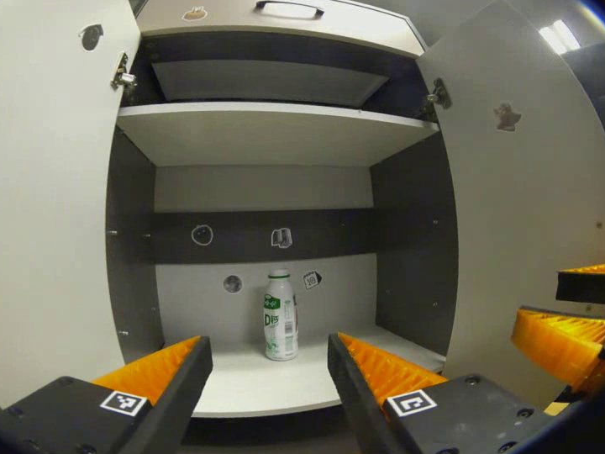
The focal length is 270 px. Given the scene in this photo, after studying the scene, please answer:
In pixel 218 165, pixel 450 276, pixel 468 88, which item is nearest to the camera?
pixel 468 88

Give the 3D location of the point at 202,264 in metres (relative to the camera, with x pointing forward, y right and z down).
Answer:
(0.525, -0.206, 0.091)

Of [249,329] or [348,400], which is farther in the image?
[249,329]

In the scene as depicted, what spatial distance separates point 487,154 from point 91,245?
1.609 feet

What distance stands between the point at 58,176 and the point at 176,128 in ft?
0.718

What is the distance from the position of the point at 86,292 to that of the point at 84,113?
0.650 ft

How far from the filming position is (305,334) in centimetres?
58.7

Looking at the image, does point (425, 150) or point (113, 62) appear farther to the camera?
point (425, 150)

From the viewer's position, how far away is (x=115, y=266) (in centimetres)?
28.7

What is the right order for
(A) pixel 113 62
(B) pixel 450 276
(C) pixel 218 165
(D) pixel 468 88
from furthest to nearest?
(C) pixel 218 165, (B) pixel 450 276, (D) pixel 468 88, (A) pixel 113 62

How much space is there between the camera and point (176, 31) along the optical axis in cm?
27.8

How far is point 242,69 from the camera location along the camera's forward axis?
0.426 meters

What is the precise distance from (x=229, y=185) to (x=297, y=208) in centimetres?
15.8

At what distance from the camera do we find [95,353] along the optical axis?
0.178 m

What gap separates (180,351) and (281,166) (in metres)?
0.511

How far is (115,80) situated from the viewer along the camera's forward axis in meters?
0.215

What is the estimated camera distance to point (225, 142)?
413mm

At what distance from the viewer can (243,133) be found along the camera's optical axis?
385mm

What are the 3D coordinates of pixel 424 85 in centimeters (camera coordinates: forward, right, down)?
(38.7, 23.1, -28.1)

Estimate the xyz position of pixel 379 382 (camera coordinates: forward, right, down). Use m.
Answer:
(0.096, 0.036, 0.076)

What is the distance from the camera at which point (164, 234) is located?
0.503 meters

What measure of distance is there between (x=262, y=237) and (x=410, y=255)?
1.013 feet

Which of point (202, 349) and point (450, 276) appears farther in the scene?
point (450, 276)
